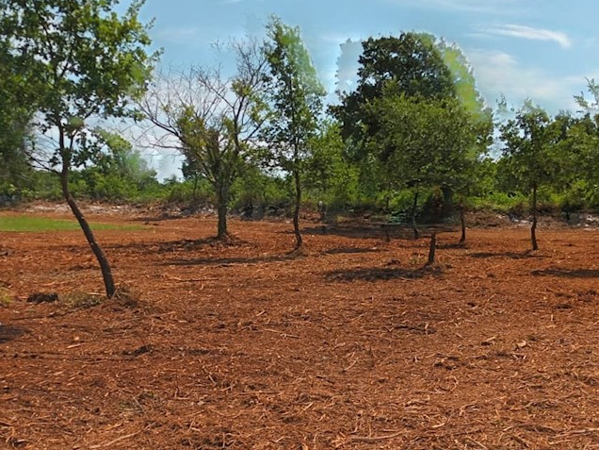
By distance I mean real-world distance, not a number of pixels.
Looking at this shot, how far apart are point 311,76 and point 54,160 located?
16471 millimetres

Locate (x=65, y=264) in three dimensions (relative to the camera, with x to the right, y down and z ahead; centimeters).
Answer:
(-851, 145, 2119)

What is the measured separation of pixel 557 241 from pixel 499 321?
2014 cm

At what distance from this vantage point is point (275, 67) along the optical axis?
26.8 m

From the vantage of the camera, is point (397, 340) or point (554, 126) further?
point (554, 126)

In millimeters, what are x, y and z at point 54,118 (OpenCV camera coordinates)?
(-5095, -2189, 12294)

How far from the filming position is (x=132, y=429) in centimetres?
602

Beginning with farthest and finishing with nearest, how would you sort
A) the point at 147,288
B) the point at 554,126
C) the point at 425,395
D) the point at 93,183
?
the point at 554,126, the point at 147,288, the point at 93,183, the point at 425,395

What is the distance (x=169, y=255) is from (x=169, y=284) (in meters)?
9.02

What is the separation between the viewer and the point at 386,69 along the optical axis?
44427mm

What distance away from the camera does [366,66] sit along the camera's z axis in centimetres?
4538

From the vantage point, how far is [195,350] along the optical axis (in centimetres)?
917

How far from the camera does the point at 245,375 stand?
7859 millimetres

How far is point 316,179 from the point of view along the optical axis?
2755 centimetres

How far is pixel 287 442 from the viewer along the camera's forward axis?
5.61 meters

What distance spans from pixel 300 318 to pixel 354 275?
6298 mm

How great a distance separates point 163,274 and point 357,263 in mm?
6661

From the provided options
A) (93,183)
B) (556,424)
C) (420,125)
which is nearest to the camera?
(556,424)

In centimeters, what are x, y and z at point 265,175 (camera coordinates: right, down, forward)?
(-174, -235, 2956)

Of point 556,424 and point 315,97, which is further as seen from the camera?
point 315,97

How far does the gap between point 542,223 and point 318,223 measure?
603 inches

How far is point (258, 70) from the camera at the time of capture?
91.5 feet

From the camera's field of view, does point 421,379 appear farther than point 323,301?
No
